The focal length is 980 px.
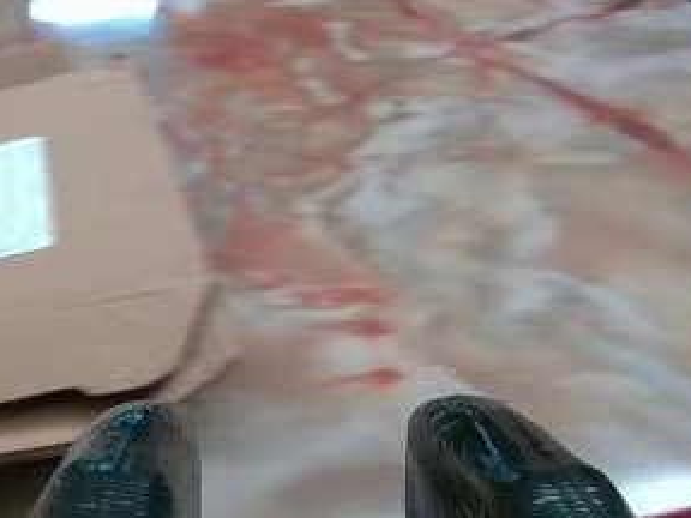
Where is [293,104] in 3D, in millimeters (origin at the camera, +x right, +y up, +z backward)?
(-25, 72, -469)

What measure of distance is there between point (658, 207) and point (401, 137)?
11.3 cm

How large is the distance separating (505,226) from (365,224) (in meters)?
0.048

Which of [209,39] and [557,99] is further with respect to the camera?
[209,39]

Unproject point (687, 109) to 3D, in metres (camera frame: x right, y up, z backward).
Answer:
(0.148, 0.065, -0.456)

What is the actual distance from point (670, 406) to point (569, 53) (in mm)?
312

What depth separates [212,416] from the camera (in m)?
0.252

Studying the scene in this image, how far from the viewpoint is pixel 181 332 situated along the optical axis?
254 millimetres

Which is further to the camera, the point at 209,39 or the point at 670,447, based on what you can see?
the point at 209,39

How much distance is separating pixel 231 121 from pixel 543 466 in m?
0.388

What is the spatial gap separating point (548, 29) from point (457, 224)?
258 mm

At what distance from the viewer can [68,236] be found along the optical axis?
0.306 meters

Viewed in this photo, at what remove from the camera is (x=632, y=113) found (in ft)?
1.478

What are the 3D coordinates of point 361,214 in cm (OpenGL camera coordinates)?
(0.5, 1.6, -36.1)

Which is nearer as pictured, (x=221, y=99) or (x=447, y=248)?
(x=447, y=248)

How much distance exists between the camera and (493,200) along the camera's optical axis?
372mm

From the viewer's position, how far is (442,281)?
0.316 m

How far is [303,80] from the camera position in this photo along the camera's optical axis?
0.502 meters

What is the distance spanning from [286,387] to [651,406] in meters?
0.095

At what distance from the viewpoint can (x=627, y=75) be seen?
499 mm

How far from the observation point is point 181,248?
293 mm

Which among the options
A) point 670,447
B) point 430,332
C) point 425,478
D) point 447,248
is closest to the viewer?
point 425,478

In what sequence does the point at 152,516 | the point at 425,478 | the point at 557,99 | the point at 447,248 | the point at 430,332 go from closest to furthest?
the point at 152,516 → the point at 425,478 → the point at 430,332 → the point at 447,248 → the point at 557,99
